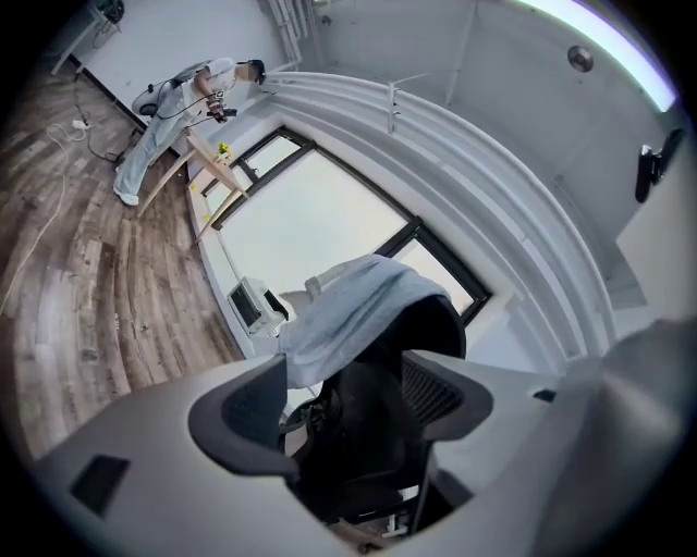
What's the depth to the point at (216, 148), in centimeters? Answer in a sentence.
Judging by eye, the point at (216, 148) is 103 cm from the camera.

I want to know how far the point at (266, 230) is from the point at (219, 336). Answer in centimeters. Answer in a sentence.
Measured in 3D, the distance from the point at (266, 230) to the point at (219, 336) is 116 cm.

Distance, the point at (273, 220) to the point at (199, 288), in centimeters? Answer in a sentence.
The Euclidean distance from the point at (273, 220) to the point at (199, 288) measures 101 cm.

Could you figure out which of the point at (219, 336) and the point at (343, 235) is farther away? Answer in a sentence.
Between the point at (219, 336) and the point at (343, 235), the object deeper in the scene is the point at (343, 235).

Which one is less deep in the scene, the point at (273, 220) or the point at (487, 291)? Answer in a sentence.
Of the point at (273, 220) and the point at (487, 291), the shallower in depth is the point at (487, 291).

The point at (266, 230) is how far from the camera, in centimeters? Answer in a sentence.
The camera is separated from the point at (266, 230) by 165 cm.

